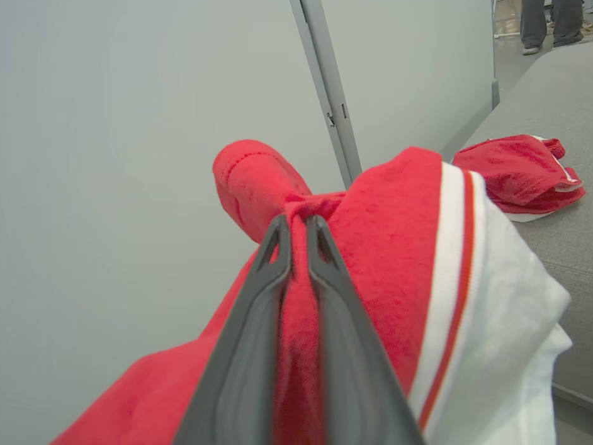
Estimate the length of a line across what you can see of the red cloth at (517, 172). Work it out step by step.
Actual size ≈ 12.2 cm
Edges: (504, 138), (532, 213)
Size in the image = √((532 − 504)² + (213 − 138)²) = 80 px
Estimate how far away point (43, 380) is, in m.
0.408
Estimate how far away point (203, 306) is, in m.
0.557
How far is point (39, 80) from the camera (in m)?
0.340
